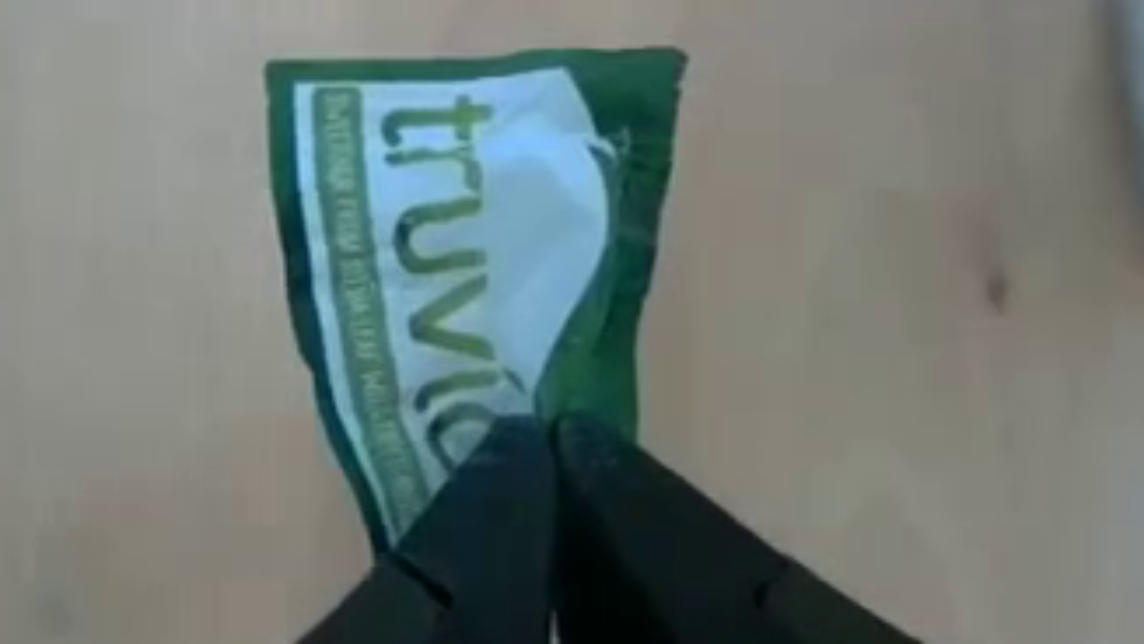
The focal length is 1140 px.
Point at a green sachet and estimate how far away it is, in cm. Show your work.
Pixel: (474, 169)
Edges: (291, 307), (644, 290)
Size in pixels = √((644 − 291)² + (307 − 290)²) = 353 px
True size ≈ 3.3 cm
Distance = focal length × true size / size in pixels = 1140 × 3.3 / 353 = 10.7 cm
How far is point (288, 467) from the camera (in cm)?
14.4
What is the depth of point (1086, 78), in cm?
16.1
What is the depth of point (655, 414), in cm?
14.9
